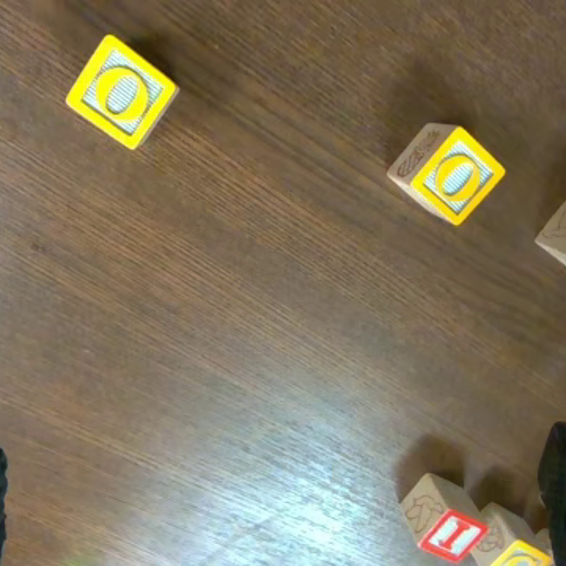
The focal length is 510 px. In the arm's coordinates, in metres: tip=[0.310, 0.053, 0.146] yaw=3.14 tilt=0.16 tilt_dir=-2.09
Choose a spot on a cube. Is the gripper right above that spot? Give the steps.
Cube: at (447, 172)
Where the gripper would land: (229, 251)
Error right in the image ≈ 0.091 m
Error up in the image ≈ 0.041 m
Image right, in the arm's axes = (cos(yaw), sin(yaw)) = (cos(3.14), sin(3.14)) = (-1.000, 0.002)
Image up, in the arm's axes = (-sin(yaw), cos(yaw)) = (-0.002, -1.000)
Move = error right · image right + error up · image up = 0.091 · (-1.000, 0.002) + 0.041 · (-0.002, -1.000) = (-0.091, -0.041) m
New position = tip + move = (0.310, 0.053) + (-0.091, -0.041) = (0.219, 0.012) m
Length of the move = √((-0.091)² + (-0.041)²) = 0.100 m
Lined up (within 0.02 m)? 0.100 ≥ 0.02, so no
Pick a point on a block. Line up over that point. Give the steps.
Block: at (121, 95)
Where the gripper would land: (229, 251)
Error right in the image ≈ -0.040 m
Error up in the image ≈ 0.069 m
Image right, in the arm's axes = (cos(yaw), sin(yaw)) = (cos(3.14), sin(3.14)) = (-1.000, 0.002)
Image up, in the arm's axes = (-sin(yaw), cos(yaw)) = (-0.002, -1.000)
Move = error right · image right + error up · image up = -0.040 · (-1.000, 0.002) + 0.069 · (-0.002, -1.000) = (0.040, -0.069) m
New position = tip + move = (0.310, 0.053) + (0.040, -0.069) = (0.350, -0.016) m
Length of the move = √(0.040² + (-0.069)²) = 0.080 m
Lined up to begin with (within 0.02 m)? 0.080 ≥ 0.02, so no
